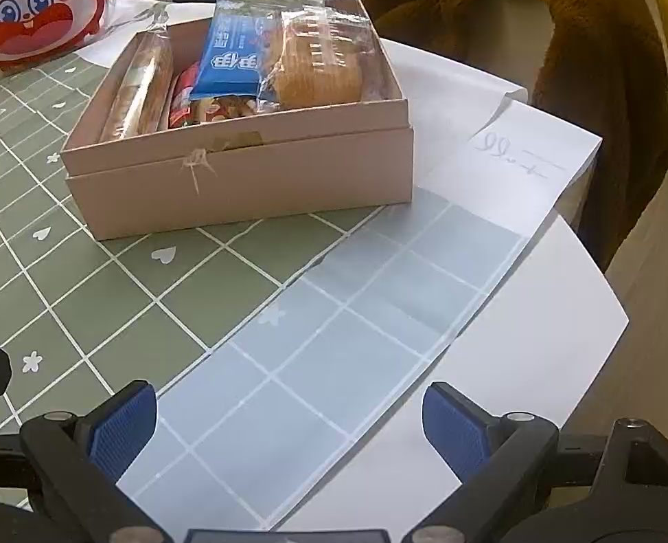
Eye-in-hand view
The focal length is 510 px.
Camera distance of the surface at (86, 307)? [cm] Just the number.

26.8

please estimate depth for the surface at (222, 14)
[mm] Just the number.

357

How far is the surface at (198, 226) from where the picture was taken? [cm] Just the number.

30.2

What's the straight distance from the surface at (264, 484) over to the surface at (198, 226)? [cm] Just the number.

16.6

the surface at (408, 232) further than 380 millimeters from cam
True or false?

False.

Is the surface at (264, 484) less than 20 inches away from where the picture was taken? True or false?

True.

